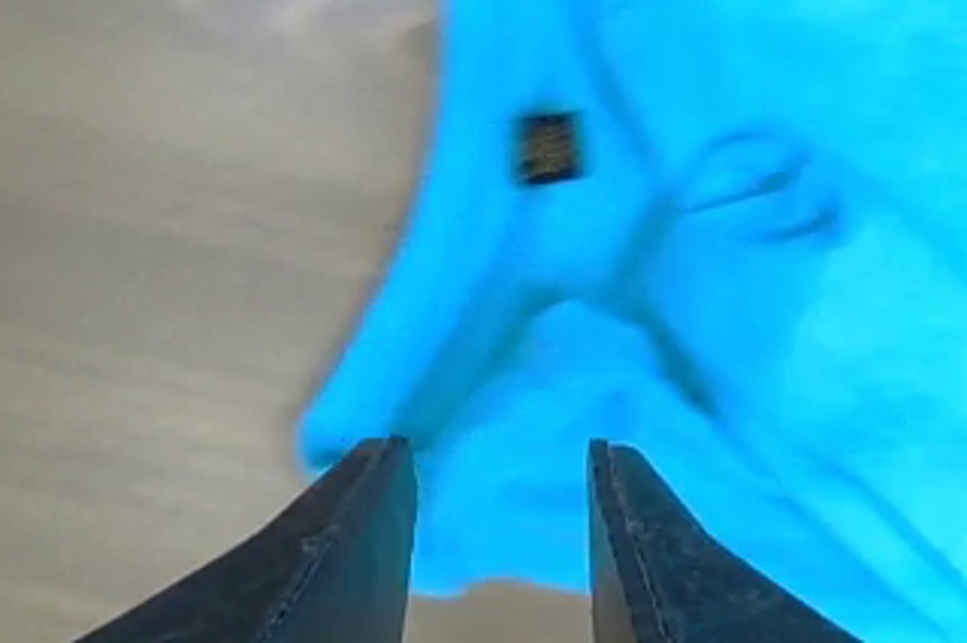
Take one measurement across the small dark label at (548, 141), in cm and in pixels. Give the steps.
Actual span ~ 1.8 cm
Endpoints: (548, 110), (548, 185)
Span in the image = 185 - 110 = 75 px
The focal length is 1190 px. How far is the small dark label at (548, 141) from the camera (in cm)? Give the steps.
Distance from the camera = focal length * actual span / span in the image = 1190 * 1.8 / 75 = 28.6 cm
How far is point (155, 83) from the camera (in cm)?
27.4
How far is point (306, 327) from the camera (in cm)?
29.1
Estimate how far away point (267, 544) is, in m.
0.107
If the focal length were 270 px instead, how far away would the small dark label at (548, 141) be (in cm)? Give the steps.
Distance from the camera = focal length * actual span / span in the image = 270 * 1.8 / 75 = 6.5 cm
